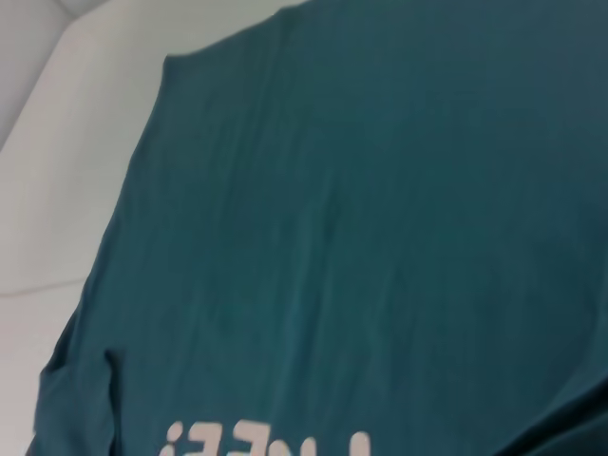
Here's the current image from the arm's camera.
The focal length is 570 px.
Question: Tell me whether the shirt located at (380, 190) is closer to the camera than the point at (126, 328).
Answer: yes

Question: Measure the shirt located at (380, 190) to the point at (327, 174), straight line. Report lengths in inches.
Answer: 2.3 inches

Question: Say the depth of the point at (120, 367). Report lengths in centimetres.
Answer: 48.3 centimetres

